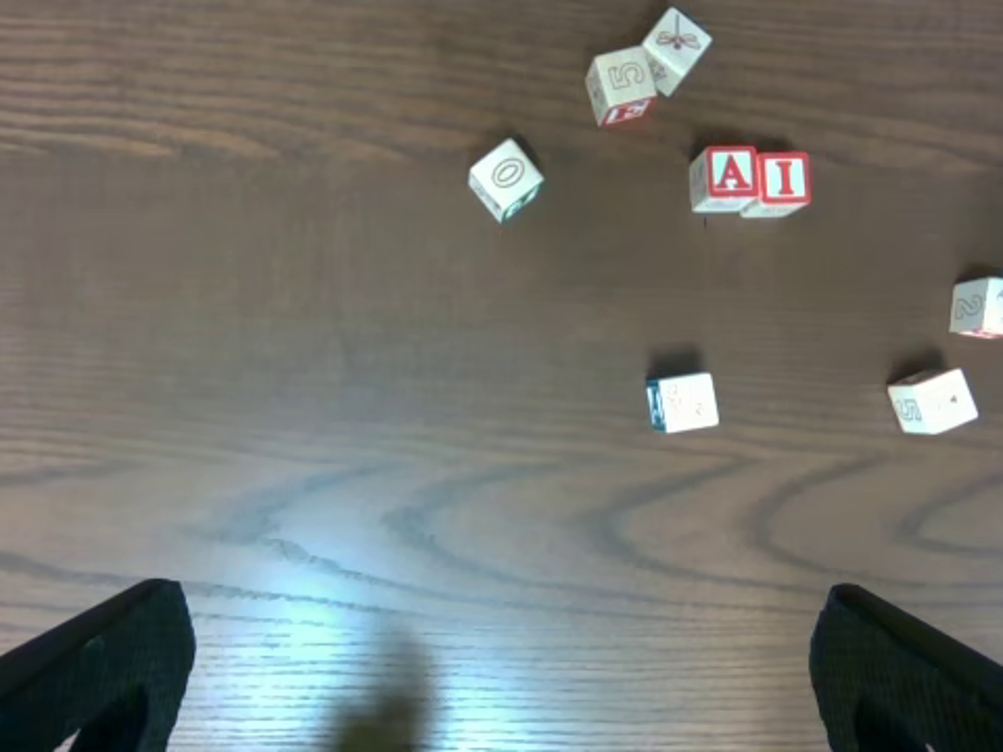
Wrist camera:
The way the cube near (623,92) must go, vertically in the frame, to land at the block near (930,397) is down.
The horizontal direction the block near (930,397) must move in the image to reach the cube near (623,92) is left.
